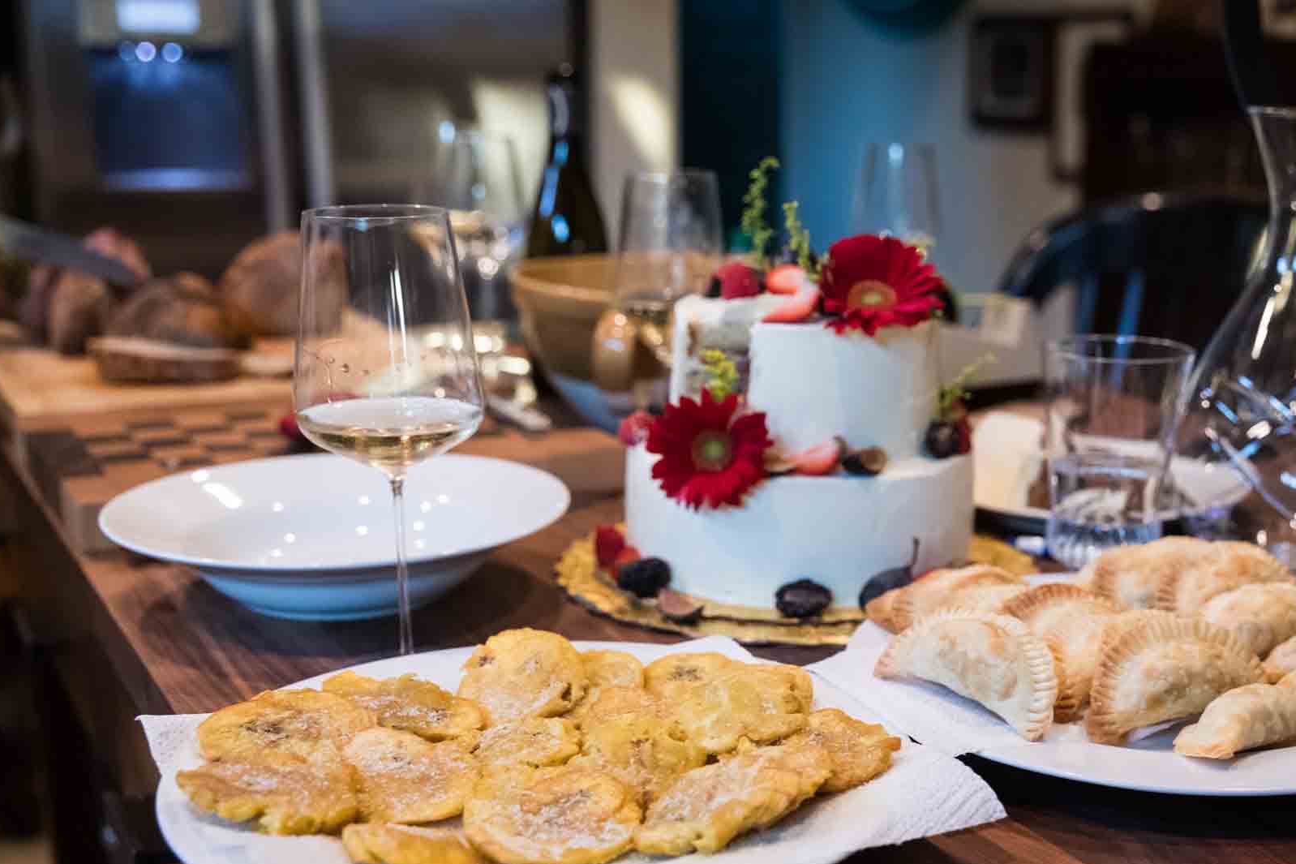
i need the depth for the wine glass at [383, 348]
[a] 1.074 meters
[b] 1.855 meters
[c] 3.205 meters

[a]

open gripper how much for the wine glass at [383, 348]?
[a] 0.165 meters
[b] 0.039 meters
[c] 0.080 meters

[c]

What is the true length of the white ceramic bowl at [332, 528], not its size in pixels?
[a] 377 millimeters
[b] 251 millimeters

[b]

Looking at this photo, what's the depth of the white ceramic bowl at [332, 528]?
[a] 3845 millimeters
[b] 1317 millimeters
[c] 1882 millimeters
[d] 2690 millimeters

[b]

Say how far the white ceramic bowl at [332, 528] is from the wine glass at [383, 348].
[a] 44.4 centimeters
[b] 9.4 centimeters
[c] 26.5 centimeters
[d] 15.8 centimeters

[c]

